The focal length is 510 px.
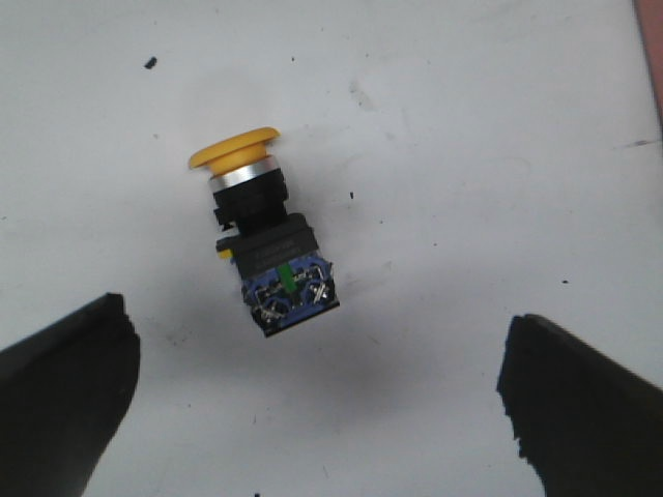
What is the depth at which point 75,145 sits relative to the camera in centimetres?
21.2

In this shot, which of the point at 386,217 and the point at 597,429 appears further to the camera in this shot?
the point at 386,217

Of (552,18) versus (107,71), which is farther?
(552,18)

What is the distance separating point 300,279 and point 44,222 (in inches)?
4.26

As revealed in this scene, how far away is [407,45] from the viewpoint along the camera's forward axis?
9.29 inches

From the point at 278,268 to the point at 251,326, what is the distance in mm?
40

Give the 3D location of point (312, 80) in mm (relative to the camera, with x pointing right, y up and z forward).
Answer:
(-9, 65, 228)

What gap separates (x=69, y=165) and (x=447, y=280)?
6.76 inches

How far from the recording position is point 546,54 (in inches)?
9.71

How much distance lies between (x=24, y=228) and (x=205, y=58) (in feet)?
0.336

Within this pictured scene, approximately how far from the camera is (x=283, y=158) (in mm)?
226

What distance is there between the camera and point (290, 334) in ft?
0.742

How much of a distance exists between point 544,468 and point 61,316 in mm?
191

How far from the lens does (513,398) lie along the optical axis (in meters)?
0.098

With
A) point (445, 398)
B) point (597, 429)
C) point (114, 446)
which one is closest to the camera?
point (597, 429)

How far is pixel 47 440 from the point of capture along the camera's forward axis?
73mm

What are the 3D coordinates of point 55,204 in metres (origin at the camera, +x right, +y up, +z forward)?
(-0.114, 0.009, 0.210)

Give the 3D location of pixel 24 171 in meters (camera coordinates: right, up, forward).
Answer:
(-0.125, 0.022, 0.209)

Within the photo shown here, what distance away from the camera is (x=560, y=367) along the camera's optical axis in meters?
0.084

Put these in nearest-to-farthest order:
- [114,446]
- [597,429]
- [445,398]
[597,429], [114,446], [445,398]

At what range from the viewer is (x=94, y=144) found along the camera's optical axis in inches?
8.39

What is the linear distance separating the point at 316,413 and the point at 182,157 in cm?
12.7

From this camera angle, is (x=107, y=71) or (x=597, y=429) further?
(x=107, y=71)
